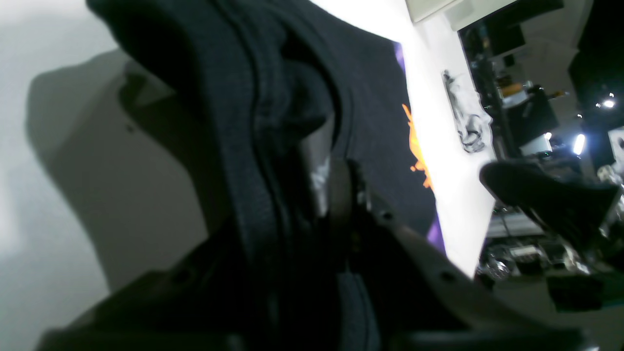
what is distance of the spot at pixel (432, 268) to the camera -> Its depth is about 6.1 cm.
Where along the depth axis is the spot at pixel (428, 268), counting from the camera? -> The camera is 6.1 cm from the spot at pixel (428, 268).
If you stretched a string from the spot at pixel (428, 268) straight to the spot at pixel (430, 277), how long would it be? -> Just about 0.3 cm.
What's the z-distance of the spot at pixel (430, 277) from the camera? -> Around 5.8 cm.
